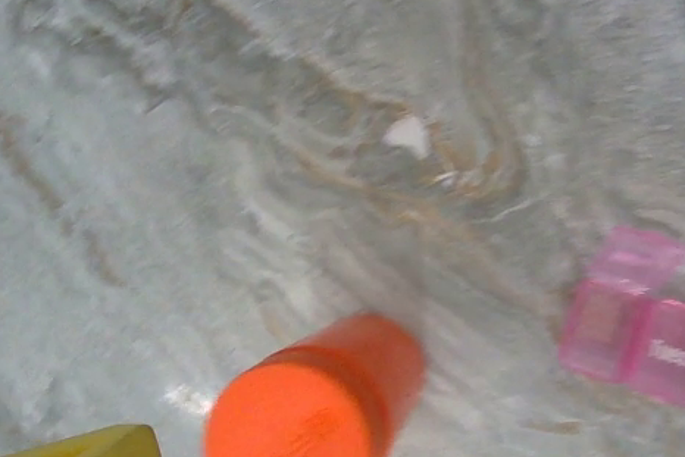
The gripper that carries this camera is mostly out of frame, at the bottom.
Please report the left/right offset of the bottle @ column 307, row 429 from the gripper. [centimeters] 3.2 cm left
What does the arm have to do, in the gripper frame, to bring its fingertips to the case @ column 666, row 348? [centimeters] 9.9 cm right, 6.9 cm down, 11.8 cm forward
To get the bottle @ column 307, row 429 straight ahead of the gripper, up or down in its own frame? down
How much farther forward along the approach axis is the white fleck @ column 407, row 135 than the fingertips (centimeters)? 19.4 cm
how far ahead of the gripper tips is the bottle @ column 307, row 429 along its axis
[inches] 2.0 in
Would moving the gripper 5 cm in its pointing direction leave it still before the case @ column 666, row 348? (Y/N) Y
